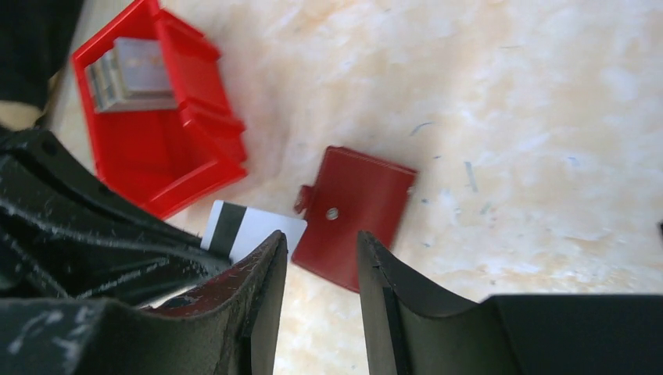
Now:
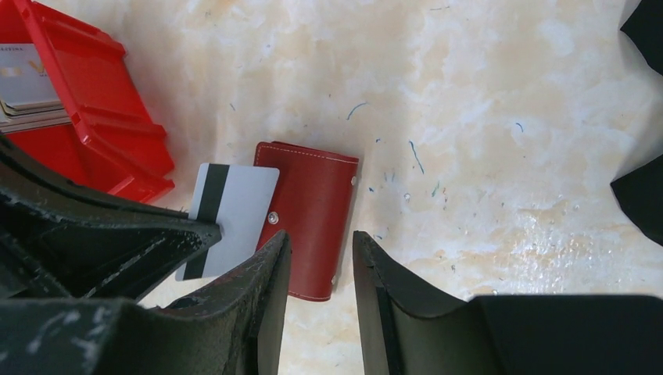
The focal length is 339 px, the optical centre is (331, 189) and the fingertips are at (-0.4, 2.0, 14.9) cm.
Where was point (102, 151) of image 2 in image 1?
[198, 135]
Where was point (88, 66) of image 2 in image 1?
[191, 64]
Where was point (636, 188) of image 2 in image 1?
out of view
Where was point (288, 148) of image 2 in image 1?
[353, 154]
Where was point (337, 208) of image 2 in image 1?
[391, 213]
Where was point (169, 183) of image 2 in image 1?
[242, 171]
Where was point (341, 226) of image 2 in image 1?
[392, 229]
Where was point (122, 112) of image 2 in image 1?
[216, 105]
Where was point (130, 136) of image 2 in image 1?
[218, 126]
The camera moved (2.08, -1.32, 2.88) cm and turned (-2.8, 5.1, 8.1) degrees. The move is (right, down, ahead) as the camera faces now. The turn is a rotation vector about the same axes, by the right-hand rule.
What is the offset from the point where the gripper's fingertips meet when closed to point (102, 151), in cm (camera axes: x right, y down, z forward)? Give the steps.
Match in image 1: (198, 135)
Lens distortion: small
Corrected for the turn = (198, 135) rotated by (2.8, -5.1, -8.1) degrees = (153, 138)
Shift in x = 153 − 102 = 51 px
Pixels from centre = 153 − 331 = -178 px
Depth = (focal length × move right − pixels from centre × move ahead) / shift = (339 × 2.08 − (-178) × 2.88) / 51 = (705.12 − (-512.64)) / 51 = 1217.76 / 51 = 23.9 cm
Right of the camera ≈ -16.4 cm
Down from the camera ≈ -2.7 cm
Offset = (right, down, depth) − fingertips = (-16.4, -2.7, 23.9) − (-0.4, 2.0, 14.9) = (-16.0, -4.7, 9.0) cm
Between the fingers? no
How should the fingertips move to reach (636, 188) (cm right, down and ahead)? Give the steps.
Match in image 1: out of view, so can't triangulate
Depth by eye ≈ 18.8 cm
Right of the camera ≈ 17.1 cm
Down from the camera ≈ -0.1 cm
Offset = (right, down, depth) − fingertips = (17.1, -0.1, 18.8) − (-0.4, 2.0, 14.9) = (17.5, -2.1, 3.9) cm
Between the fingers? no
